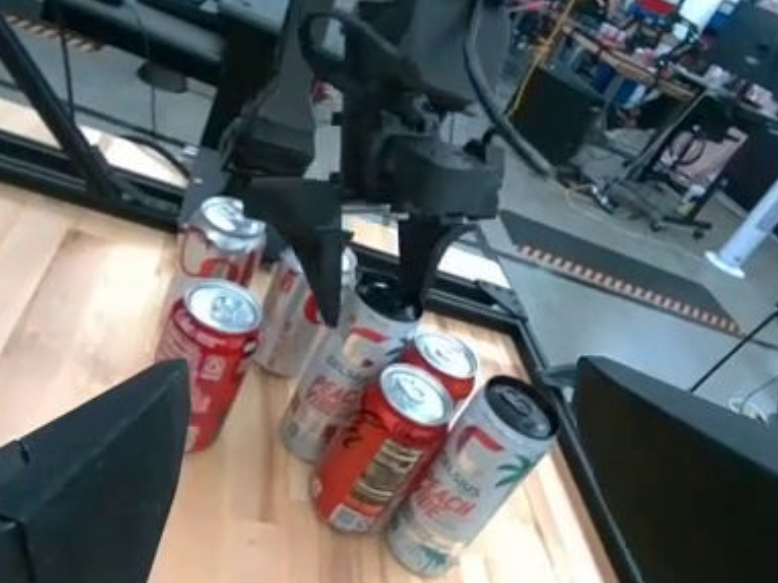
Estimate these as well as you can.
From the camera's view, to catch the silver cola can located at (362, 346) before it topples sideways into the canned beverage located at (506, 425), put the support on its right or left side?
right
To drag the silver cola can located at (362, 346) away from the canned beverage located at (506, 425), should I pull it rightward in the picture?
no
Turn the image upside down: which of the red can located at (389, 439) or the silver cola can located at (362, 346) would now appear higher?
the red can
